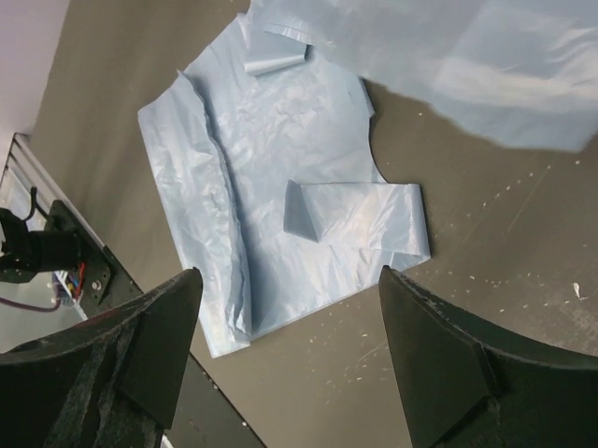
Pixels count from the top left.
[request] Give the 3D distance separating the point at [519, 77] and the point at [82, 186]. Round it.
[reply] Approximately 23 inches.
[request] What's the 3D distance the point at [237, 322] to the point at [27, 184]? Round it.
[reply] Approximately 22 inches.
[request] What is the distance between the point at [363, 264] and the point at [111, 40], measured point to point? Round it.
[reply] Approximately 19 inches.
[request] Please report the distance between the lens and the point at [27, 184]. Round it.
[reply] Approximately 26 inches.
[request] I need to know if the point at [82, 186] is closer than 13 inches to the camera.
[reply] No.
